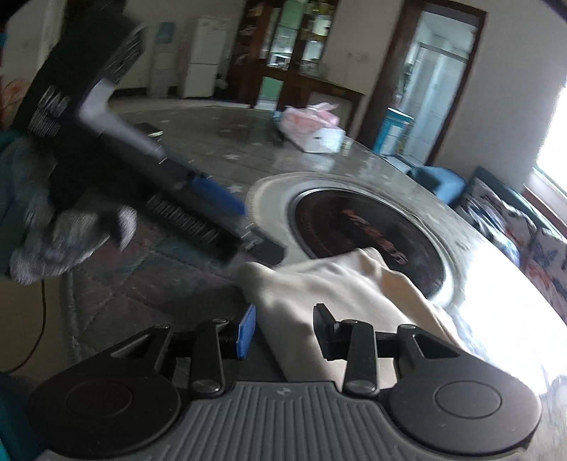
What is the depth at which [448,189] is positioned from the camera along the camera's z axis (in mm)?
1355

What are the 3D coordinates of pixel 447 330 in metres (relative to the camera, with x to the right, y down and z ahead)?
(0.149, 0.076, 0.198)

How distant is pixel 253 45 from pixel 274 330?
465.1 cm

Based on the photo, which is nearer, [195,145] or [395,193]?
[195,145]

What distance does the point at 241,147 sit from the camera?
1.501 ft

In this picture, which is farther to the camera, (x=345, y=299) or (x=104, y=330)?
(x=345, y=299)

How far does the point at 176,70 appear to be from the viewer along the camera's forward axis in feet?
11.22

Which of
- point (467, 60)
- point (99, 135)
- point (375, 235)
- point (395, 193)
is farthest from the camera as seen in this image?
point (467, 60)

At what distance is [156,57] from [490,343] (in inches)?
190.25

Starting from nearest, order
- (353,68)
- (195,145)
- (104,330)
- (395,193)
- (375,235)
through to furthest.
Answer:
1. (104,330)
2. (375,235)
3. (195,145)
4. (395,193)
5. (353,68)

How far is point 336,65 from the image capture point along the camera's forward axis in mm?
2361

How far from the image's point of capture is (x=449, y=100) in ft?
10.21

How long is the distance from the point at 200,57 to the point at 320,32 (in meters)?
1.88

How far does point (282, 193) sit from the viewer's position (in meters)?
0.36

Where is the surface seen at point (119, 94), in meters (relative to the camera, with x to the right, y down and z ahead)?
(-2.736, -2.535, 3.218)

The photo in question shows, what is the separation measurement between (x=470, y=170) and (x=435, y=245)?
6.245ft

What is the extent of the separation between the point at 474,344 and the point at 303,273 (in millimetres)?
211

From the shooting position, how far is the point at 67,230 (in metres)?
0.12

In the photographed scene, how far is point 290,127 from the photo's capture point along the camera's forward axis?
53.5 cm

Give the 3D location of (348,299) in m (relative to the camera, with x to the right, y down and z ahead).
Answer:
(0.051, 0.042, 0.201)

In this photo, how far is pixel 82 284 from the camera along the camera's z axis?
16.7 cm

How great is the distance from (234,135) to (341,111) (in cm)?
237.2

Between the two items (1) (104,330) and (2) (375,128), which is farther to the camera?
(2) (375,128)
